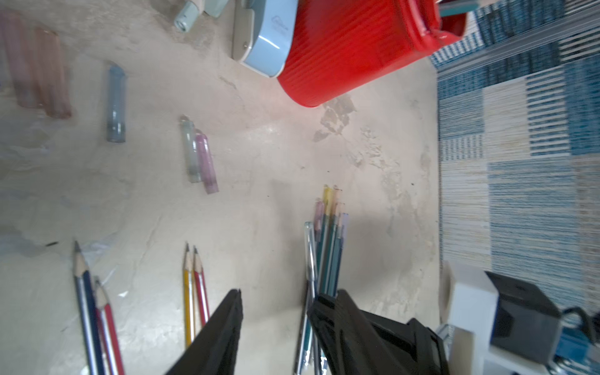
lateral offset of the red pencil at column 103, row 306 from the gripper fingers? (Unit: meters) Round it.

0.12 m left.

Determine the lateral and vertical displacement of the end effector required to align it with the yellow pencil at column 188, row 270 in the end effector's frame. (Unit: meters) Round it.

0.08 m left, 0.04 m down.

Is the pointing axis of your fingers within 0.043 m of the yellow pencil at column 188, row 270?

No.

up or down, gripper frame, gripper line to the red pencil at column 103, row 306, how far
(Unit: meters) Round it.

0.04 m down.

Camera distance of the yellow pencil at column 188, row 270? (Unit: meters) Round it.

0.16 m.

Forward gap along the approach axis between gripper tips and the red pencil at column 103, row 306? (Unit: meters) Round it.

0.02 m.

